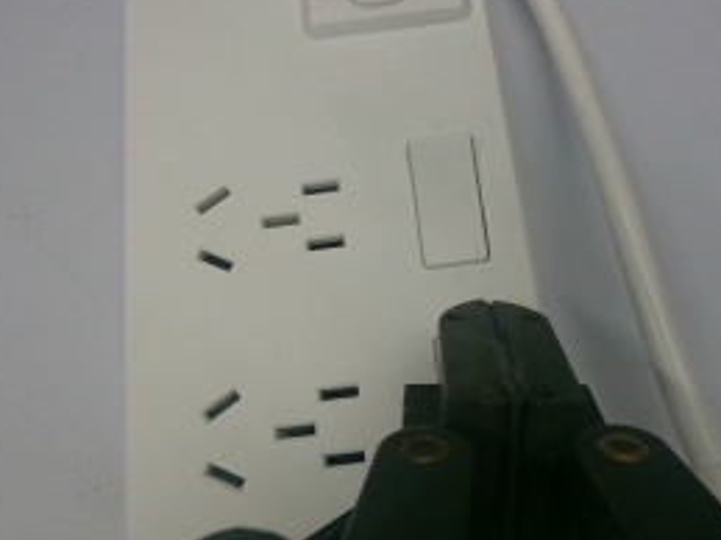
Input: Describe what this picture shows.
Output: A dark gripper is positioned over a white power strip with sockets and switches, with a white cable running beside it on a pale grey surface.
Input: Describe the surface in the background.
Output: a plain, pale grey surface
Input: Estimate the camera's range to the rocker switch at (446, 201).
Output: 13 centimetres
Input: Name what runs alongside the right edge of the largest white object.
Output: a thick white cable
